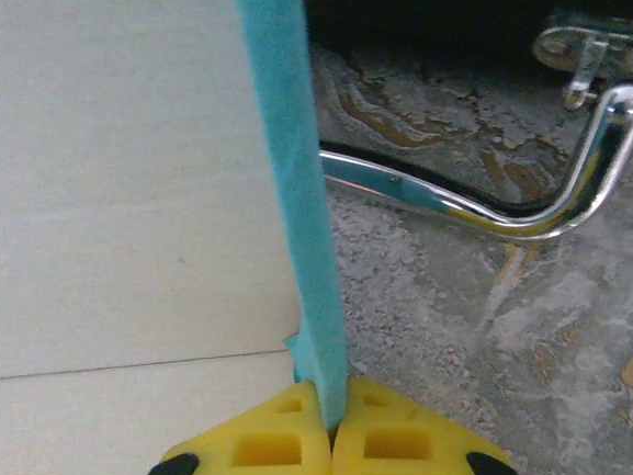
Which is the closer of the two, the point at (92, 103) or the point at (625, 439)?
the point at (625, 439)
Please report the distance between the lens and the point at (89, 271).
5 inches
Determine whether the point at (80, 194) is positioned farther from the camera than the point at (528, 250). Write 1 for yes and 0 for no.
1
Checking: how far is the white panel @ (117, 178) from my camera right now?
5 inches
How much extra distance from the camera does the point at (375, 371) have compared with the point at (608, 128)?
1 inch
